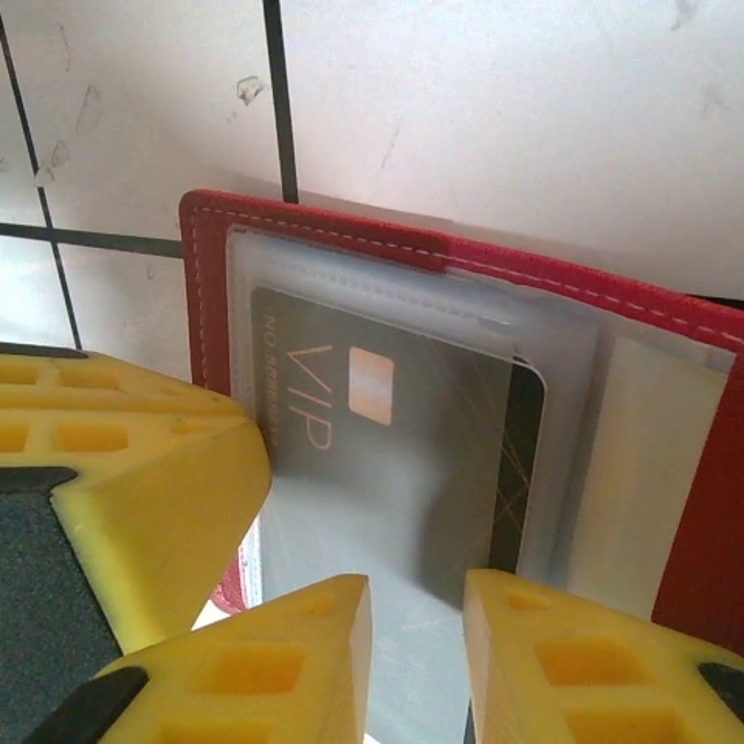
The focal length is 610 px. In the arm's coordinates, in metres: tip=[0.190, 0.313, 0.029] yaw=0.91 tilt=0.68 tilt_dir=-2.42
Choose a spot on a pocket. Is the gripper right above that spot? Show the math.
Pocket: pixel (422, 450)
Where the gripper would land: (450, 576)
Gap right in the picture ≈ -0.005 m
Gap up in the picture ≈ 0.021 m
Picture right, in the arm's axes = (cos(yaw), sin(yaw)) = (cos(0.91), sin(0.91)) = (0.614, 0.790)
Picture up, in the arm's axes = (-sin(yaw), cos(yaw)) = (-0.790, 0.614)
Move = gap right · picture right + gap up · picture up = -0.005 · (0.614, 0.790) + 0.021 · (-0.790, 0.614) = (-0.020, 0.009) m
Goal = tip + move = (0.190, 0.313) + (-0.020, 0.009) = (0.170, 0.322) m
Length of the move = √((-0.020)² + 0.009²) = 0.022 m
Lined up (within 0.02 m)? 0.022 ≥ 0.02, so no
